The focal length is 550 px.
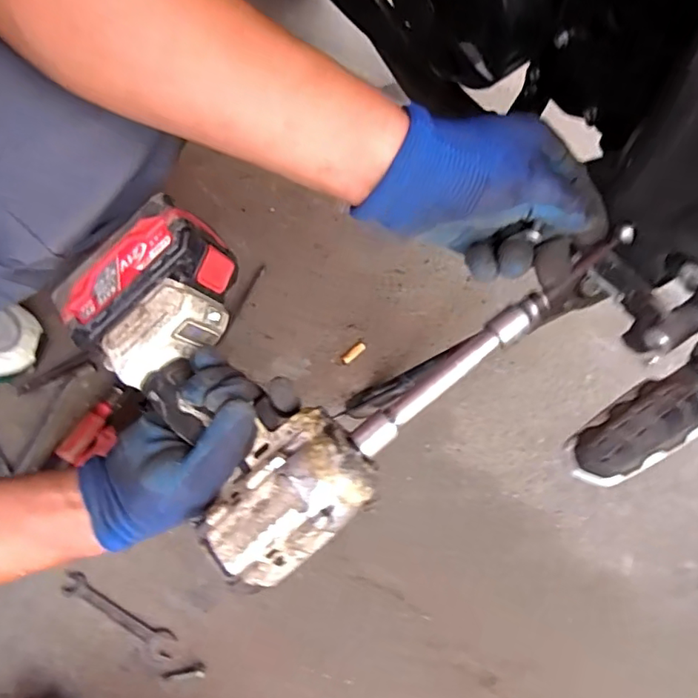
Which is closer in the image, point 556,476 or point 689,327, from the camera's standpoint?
point 689,327

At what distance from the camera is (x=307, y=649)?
0.47 meters

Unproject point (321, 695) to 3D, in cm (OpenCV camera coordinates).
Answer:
(-2.4, 29.5, 45.3)

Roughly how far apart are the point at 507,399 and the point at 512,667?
0.26m

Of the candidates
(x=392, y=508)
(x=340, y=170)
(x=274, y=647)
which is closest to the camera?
(x=340, y=170)

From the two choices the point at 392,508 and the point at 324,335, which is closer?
the point at 392,508

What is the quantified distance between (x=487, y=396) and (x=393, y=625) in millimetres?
248

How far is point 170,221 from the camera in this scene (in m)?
0.36

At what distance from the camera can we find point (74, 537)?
1.105 ft

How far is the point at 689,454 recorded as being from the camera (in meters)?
0.57

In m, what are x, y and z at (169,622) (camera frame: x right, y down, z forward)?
(-0.156, 0.237, 0.463)

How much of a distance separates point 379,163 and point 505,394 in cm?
37.2

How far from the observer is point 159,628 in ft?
1.50

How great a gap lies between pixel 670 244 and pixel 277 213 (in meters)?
0.46

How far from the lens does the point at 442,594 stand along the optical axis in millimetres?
495

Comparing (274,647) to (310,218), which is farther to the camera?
(310,218)

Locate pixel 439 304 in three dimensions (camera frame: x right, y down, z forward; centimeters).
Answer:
(10.4, -5.2, 64.1)

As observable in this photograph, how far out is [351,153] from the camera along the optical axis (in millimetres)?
284

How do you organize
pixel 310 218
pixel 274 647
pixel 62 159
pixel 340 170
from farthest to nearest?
pixel 310 218
pixel 274 647
pixel 62 159
pixel 340 170

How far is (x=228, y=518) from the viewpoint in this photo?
323mm

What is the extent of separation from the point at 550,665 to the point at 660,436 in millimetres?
284

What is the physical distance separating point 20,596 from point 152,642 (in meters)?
0.12

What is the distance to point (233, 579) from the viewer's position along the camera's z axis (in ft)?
1.04
